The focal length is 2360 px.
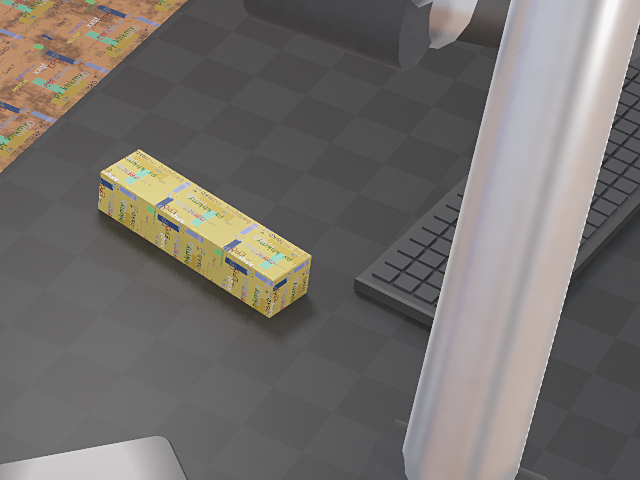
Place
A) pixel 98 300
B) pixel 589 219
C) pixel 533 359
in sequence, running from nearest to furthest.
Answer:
pixel 533 359
pixel 98 300
pixel 589 219

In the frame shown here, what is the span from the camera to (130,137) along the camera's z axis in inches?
77.28

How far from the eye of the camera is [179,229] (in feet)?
5.992

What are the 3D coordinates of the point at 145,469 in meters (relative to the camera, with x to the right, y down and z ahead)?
(-0.122, 0.160, 1.649)

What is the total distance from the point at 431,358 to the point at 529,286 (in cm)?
8.7

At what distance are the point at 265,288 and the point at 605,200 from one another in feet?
1.061

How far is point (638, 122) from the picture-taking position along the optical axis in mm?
2031

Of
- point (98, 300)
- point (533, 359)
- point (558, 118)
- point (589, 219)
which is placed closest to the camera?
point (558, 118)

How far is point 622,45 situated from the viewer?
127.8cm

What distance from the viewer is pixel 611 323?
1843 millimetres

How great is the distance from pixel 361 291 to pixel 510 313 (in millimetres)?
492

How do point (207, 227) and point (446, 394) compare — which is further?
point (207, 227)

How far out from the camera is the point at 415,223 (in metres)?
1.892

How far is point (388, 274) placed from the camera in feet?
6.013

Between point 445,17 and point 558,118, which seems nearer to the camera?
point 558,118

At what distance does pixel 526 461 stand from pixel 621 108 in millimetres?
447

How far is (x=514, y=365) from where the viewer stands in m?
1.368

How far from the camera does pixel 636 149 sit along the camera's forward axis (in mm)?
2000

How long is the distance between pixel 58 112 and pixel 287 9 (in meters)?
2.222

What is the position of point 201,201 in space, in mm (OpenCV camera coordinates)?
(-93, -30, 1843)

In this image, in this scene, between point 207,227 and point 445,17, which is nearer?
point 445,17

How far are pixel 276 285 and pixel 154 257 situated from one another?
4.53 inches

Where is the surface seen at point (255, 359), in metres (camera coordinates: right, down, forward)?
(-0.048, 0.089, 1.764)
